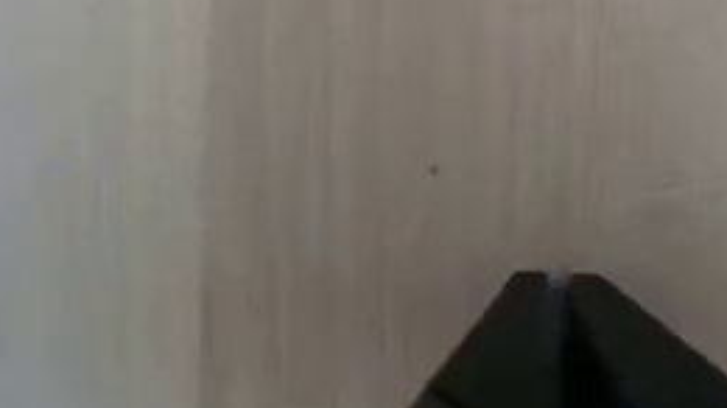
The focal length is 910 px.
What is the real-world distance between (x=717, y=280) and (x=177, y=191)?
0.201 ft

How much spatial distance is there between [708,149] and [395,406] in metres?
0.05

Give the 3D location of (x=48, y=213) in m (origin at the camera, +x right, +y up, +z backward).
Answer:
(-0.036, -0.001, -0.110)

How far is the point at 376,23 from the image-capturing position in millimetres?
100

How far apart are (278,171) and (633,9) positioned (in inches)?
1.70

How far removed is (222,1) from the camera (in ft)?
0.34

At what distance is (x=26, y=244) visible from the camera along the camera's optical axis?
0.364 ft

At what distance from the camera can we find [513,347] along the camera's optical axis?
8.2cm

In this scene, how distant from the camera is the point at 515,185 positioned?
99 mm

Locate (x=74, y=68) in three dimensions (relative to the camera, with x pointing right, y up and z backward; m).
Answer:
(-0.032, 0.015, -0.107)

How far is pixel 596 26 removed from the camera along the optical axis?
95 mm

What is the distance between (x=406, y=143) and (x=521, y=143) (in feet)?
0.04

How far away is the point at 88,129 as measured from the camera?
0.11 m

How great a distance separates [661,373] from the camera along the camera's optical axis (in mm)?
76

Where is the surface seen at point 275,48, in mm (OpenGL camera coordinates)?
(-9, 17, -102)

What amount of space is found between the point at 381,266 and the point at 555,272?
1.9 cm

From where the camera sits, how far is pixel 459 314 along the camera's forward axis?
10.3 cm
